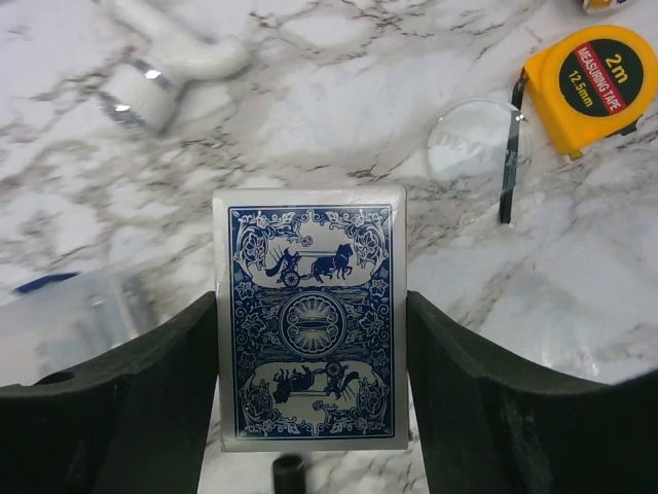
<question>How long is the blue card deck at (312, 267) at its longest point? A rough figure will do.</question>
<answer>9 cm.</answer>
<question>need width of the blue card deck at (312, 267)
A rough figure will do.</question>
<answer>6 cm.</answer>
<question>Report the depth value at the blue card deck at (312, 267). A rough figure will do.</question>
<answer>13 cm.</answer>
